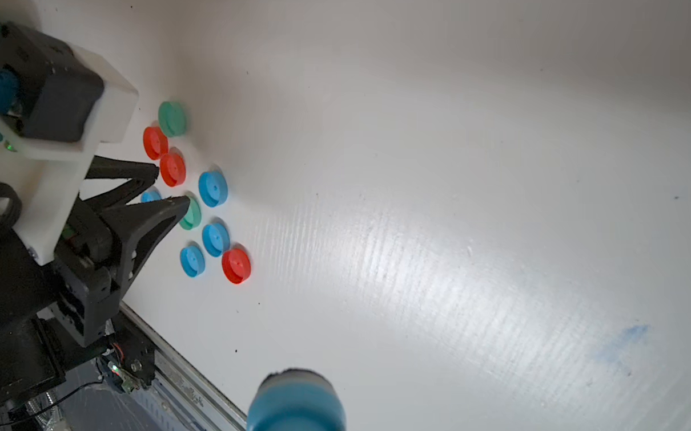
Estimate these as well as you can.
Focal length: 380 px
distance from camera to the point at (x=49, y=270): 20 centimeters.
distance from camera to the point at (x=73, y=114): 16 centimeters.
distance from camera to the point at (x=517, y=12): 17 centimeters.
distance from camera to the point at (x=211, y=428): 37 centimeters.
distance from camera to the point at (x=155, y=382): 41 centimeters.
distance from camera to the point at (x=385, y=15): 20 centimeters.
